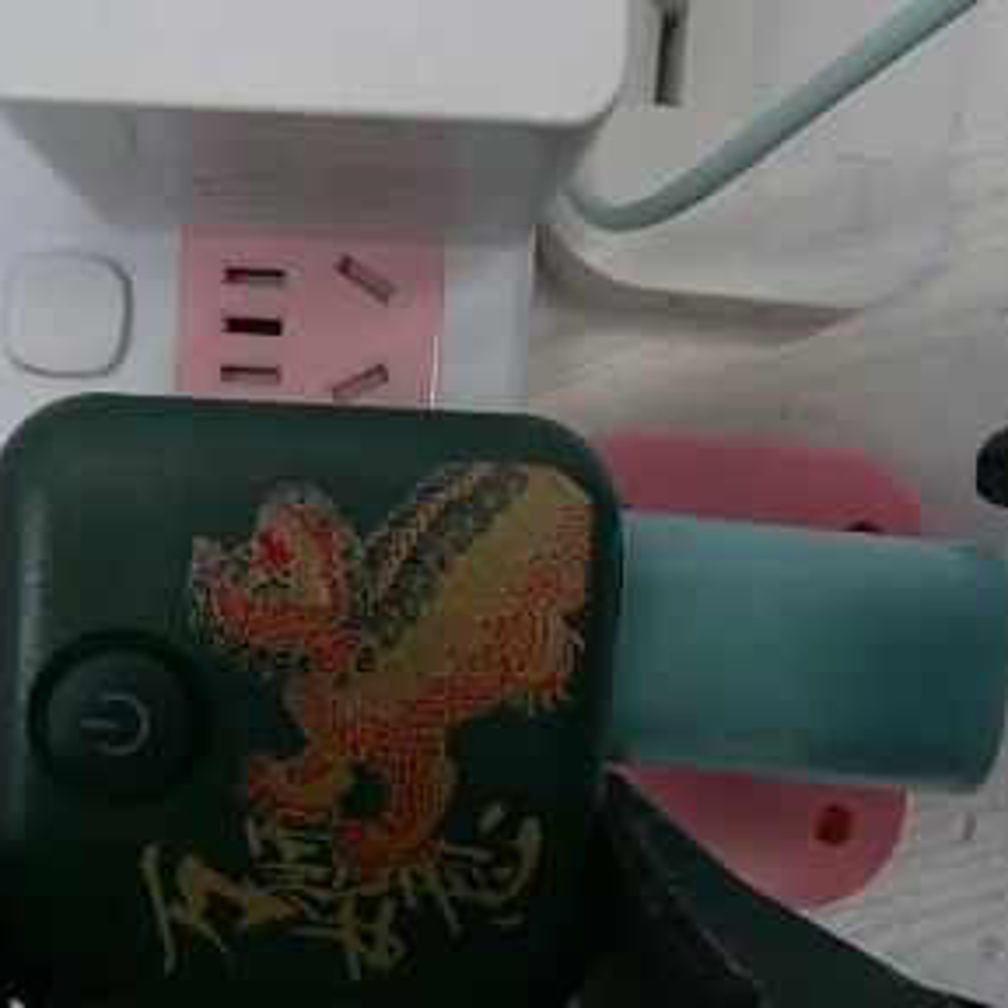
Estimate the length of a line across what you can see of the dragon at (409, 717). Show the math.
Real size ≈ 2.9 cm
Endpoints: (387, 518), (426, 856)
Apparent size = √((426 - 387)² + (856 - 518)²) = 340 px
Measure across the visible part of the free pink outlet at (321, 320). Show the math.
Real size ≈ 3.2 cm
Endpoints: (180, 315), (442, 326)
Apparent size = √((442 - 180)² + (326 - 315)²) = 262 px
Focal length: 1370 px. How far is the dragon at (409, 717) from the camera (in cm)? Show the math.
Depth = focal length · real size / apparent size = 1370 · 2.9 / 340 = 11.7 cm
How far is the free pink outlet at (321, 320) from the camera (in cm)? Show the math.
Depth = focal length · real size / apparent size = 1370 · 3.2 / 262 = 16.7 cm
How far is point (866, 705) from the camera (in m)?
0.135
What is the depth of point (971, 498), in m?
0.204
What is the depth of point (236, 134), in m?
0.122
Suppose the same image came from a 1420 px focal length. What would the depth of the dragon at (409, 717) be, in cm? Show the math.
Depth = focal length · real size / apparent size = 1420 · 2.9 / 340 = 12.1 cm
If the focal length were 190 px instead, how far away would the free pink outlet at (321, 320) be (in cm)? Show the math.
Depth = focal length · real size / apparent size = 190 · 3.2 / 262 = 2.3 cm
